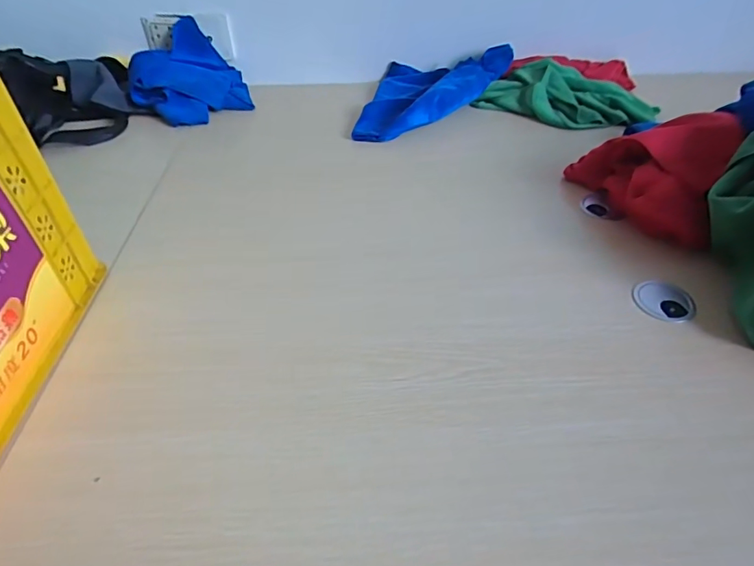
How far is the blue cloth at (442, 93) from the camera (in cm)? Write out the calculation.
Endpoints: (356, 121), (513, 55)
Real span: about 35.3 cm
Span in the image = sqrt((513 - 356)^2 + (121 - 55)^2) = 170 px
Focal length: about 460 px
Depth = focal length * real span / span in the image = 460 * 35.3 / 170 = 95.5 cm
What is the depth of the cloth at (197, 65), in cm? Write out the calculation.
Endpoints: (180, 17), (253, 109)
Real span: about 24.5 cm
Span in the image = sqrt((253 - 180)^2 + (109 - 17)^2) = 117 px
Depth = focal length * real span / span in the image = 460 * 24.5 / 117 = 96.3 cm
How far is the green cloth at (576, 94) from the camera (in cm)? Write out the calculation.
Endpoints: (496, 80), (655, 119)
Real span: about 33.6 cm
Span in the image = sqrt((655 - 496)^2 + (119 - 80)^2) = 164 px
Depth = focal length * real span / span in the image = 460 * 33.6 / 164 = 94.2 cm
